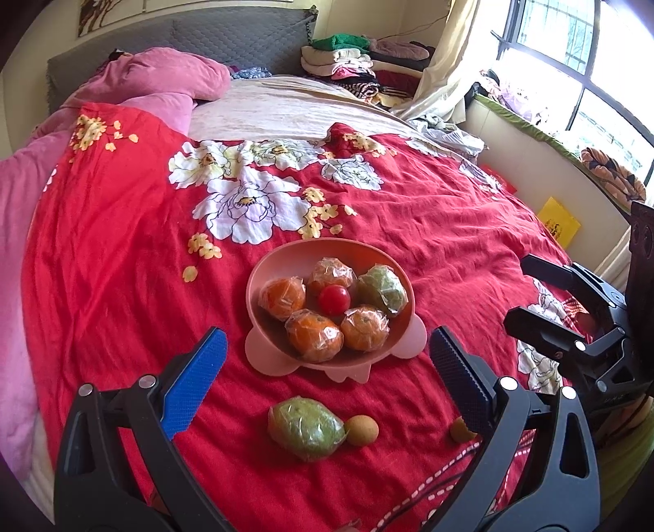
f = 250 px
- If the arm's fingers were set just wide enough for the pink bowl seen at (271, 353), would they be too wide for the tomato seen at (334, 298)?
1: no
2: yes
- 2
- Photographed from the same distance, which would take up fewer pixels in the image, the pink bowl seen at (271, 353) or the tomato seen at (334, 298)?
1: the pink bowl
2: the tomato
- 2
